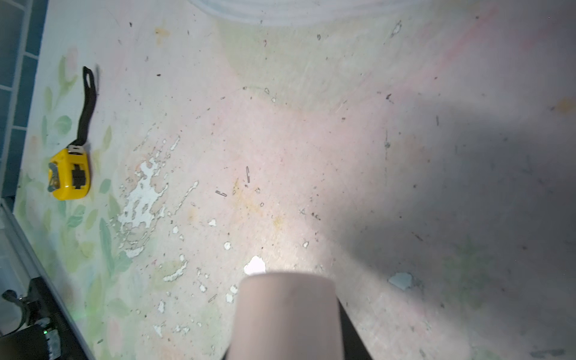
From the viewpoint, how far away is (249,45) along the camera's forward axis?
158mm

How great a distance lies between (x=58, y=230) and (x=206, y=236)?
29.4 cm

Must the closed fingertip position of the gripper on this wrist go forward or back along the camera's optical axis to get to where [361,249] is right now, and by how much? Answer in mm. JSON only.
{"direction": "forward", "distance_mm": 32}

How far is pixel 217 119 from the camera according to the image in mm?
172

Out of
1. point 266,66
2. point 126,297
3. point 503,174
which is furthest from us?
point 126,297

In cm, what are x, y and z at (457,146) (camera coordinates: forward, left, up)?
(10.6, -8.7, 2.1)

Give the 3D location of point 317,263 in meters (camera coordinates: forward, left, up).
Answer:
(0.138, -0.017, -0.048)

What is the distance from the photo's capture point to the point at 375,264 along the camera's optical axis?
0.12 metres

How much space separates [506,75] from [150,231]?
11.47 inches

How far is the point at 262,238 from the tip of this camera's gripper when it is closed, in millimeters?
66

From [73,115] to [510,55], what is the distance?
0.44m

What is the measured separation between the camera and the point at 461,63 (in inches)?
4.15

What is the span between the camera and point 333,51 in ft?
0.43

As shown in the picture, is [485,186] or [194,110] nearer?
[485,186]

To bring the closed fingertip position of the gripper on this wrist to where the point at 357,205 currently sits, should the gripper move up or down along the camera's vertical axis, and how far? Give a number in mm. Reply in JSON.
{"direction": "up", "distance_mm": 41}

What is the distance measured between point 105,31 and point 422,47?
0.34 m

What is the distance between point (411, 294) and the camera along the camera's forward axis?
116 mm

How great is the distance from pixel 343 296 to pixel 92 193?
32.0cm

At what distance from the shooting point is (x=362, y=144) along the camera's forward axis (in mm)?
125

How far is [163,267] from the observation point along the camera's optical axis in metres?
0.20

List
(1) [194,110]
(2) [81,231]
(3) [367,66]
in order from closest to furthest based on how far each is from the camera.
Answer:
(3) [367,66], (1) [194,110], (2) [81,231]

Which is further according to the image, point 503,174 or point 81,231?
point 81,231

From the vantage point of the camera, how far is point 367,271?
0.12m

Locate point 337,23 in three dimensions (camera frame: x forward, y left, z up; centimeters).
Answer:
(13.1, -2.9, 9.9)

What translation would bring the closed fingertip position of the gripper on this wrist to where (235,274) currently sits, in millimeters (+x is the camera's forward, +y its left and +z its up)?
(72, 46, -16)

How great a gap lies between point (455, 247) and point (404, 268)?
28mm
